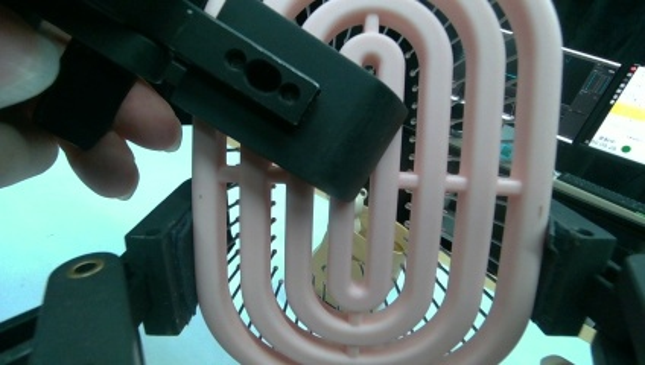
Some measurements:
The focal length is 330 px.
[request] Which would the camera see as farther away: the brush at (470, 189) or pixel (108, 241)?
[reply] Pixel (108, 241).
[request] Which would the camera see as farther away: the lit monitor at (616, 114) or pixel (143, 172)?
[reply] The lit monitor at (616, 114).
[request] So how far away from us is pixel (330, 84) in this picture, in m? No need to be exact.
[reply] 0.06 metres.
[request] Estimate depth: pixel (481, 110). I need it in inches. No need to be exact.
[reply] 3 inches.
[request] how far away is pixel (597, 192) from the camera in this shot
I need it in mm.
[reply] 1197 millimetres.
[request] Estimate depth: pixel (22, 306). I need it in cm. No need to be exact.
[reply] 21 centimetres.
